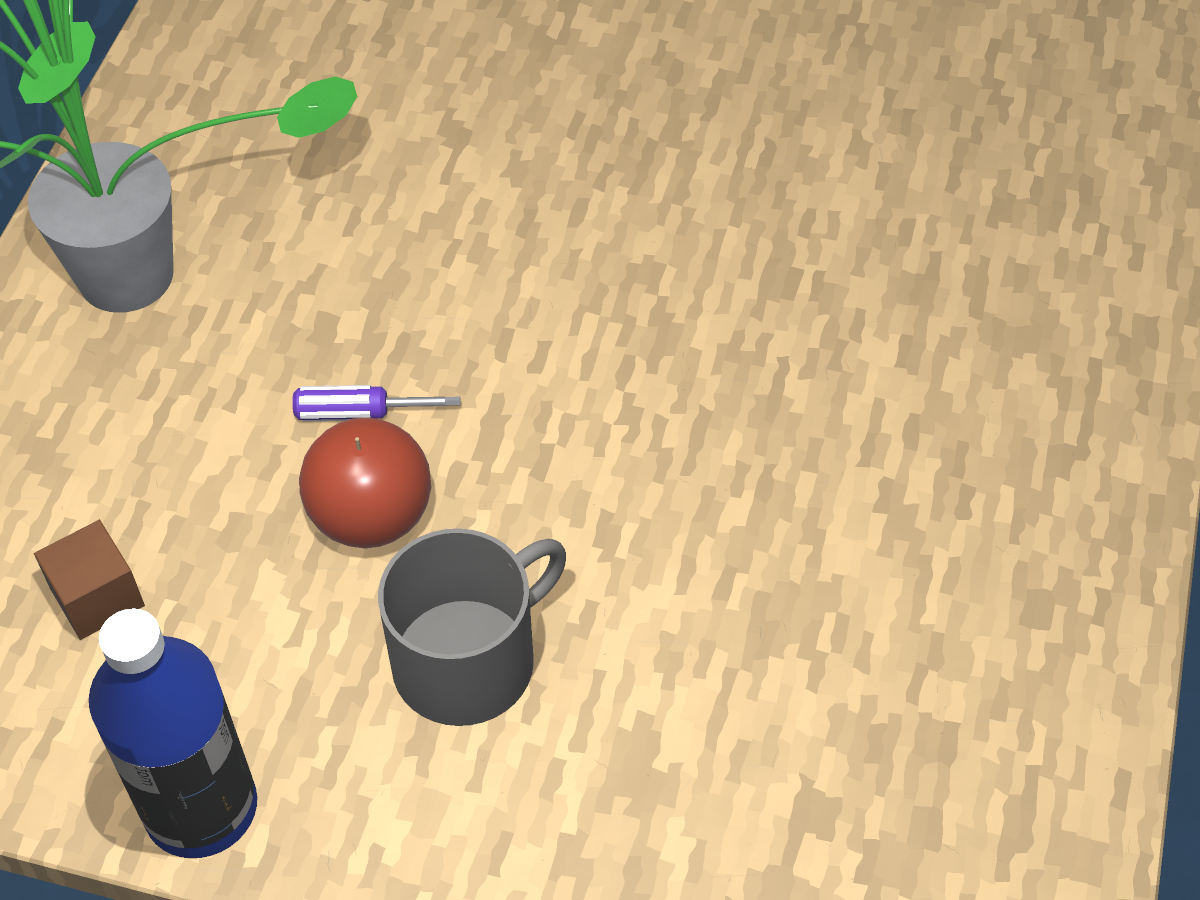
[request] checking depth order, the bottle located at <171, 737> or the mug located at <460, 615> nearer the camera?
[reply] The bottle.
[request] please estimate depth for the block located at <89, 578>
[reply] 116.4 centimetres.
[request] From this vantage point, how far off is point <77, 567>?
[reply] 116.8 centimetres.
